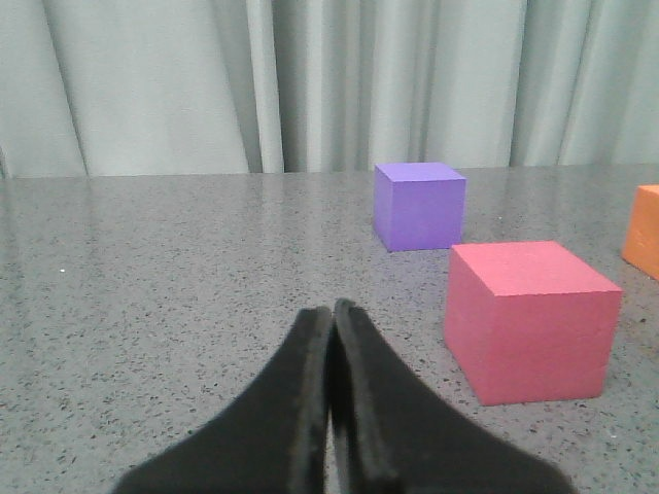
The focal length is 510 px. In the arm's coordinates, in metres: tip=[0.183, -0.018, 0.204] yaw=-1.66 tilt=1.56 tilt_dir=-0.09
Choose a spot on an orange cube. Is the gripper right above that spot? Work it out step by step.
Orange cube: pixel (642, 246)
Spot straight below the gripper: (328, 370)
Offset right in the image ~ 0.240 m
Offset up in the image ~ 0.254 m
Image right, in the arm's axes = (cos(yaw), sin(yaw)) = (cos(-1.66), sin(-1.66)) = (-0.089, -0.996)
Image up, in the arm's axes = (-sin(yaw), cos(yaw)) = (0.996, -0.089)
Move = offset right * image right + offset up * image up = 0.240 * (-0.089, -0.996) + 0.254 * (0.996, -0.089) = (0.232, -0.262) m
Target = tip + move = (0.183, -0.018) + (0.232, -0.262) = (0.415, -0.280) m
Length of the move = sqrt(0.232**2 + (-0.262)**2) = 0.350 m
Lined up (within 0.02 m)? 0.350 >= 0.02, so no
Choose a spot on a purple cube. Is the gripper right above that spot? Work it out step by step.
Purple cube: pixel (419, 196)
Spot straight below the gripper: (328, 370)
Offset right in the image ~ 0.077 m
Offset up in the image ~ 0.288 m
Image right, in the arm's axes = (cos(yaw), sin(yaw)) = (cos(-1.66), sin(-1.66)) = (-0.089, -0.996)
Image up, in the arm's axes = (-sin(yaw), cos(yaw)) = (0.996, -0.089)
Move = offset right * image right + offset up * image up = 0.077 * (-0.089, -0.996) + 0.288 * (0.996, -0.089) = (0.280, -0.102) m
Target = tip + move = (0.183, -0.018) + (0.280, -0.102) = (0.463, -0.120) m
Length of the move = sqrt(0.280**2 + (-0.102)**2) = 0.298 m
Lined up (within 0.02 m)? 0.298 >= 0.02, so no
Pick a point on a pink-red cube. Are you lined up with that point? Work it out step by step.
Pink-red cube: pixel (531, 313)
Spot straight below the gripper: (328, 370)
Offset right in the image ~ 0.094 m
Offset up in the image ~ 0.104 m
Image right, in the arm's axes = (cos(yaw), sin(yaw)) = (cos(-1.66), sin(-1.66)) = (-0.089, -0.996)
Image up, in the arm's axes = (-sin(yaw), cos(yaw)) = (0.996, -0.089)
Move = offset right * image right + offset up * image up = 0.094 * (-0.089, -0.996) + 0.104 * (0.996, -0.089) = (0.095, -0.103) m
Target = tip + move = (0.183, -0.018) + (0.095, -0.103) = (0.278, -0.121) m
Length of the move = sqrt(0.095**2 + (-0.103)**2) = 0.140 m
Lined up (within 0.02 m)? 0.140 >= 0.02, so no
